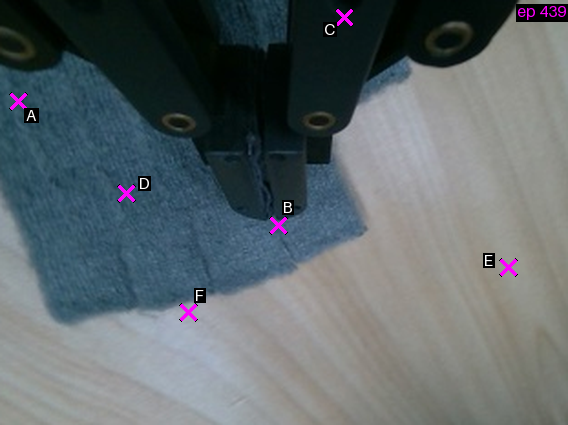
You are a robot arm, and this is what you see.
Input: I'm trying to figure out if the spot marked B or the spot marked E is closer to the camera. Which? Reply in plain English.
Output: Should be the spot marked B.
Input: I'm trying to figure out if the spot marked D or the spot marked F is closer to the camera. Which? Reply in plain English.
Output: The spot marked D is nearer.
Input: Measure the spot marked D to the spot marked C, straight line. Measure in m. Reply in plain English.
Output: Roughly 0.067 m in a straight line.
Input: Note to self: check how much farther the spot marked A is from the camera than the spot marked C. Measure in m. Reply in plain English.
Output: Roughly 0.037 m farther from the camera.
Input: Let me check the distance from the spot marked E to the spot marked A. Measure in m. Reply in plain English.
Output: That's roughly 0.153 m.
